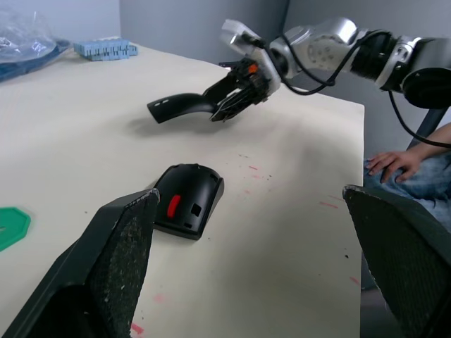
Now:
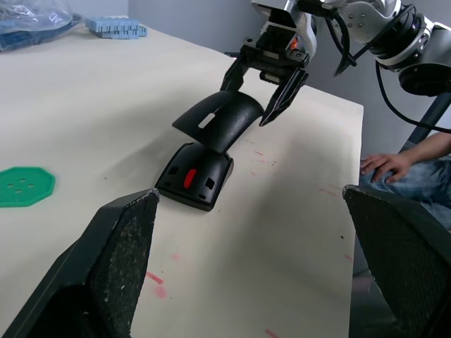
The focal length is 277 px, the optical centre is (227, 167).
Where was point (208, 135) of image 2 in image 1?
moved
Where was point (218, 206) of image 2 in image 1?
[207, 234]
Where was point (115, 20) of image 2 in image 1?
[103, 42]
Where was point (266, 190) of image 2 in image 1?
[261, 209]
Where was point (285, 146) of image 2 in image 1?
[281, 158]
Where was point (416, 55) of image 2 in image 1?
moved
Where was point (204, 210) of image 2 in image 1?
[191, 239]
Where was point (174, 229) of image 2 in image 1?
[158, 265]
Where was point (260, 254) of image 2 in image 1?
[254, 286]
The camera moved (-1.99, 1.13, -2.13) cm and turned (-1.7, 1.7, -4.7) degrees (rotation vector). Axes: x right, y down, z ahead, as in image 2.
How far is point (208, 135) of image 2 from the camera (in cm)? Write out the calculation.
Same point in image 1: it moved, so can't triangulate
Estimated depth ≈ 24.4 cm
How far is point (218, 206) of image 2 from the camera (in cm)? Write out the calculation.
Same point in image 1: (207, 234)
Lens distortion: small
With the camera's turn undone = (207, 234) rotated by (1.7, -1.7, 4.7) degrees = (194, 223)
Disparity in x = 194 - 218 = -24 px
Pixels from centre = 194 - 227 = -33 px
Depth = (focal length · move right - pixels from centre · move ahead) / disparity = (277 · (-1.99) - (-33) · (-2.13)) / (-24) = (-551.23 - 70.29) / (-24) = -621.52 / (-24) = 25.9 cm
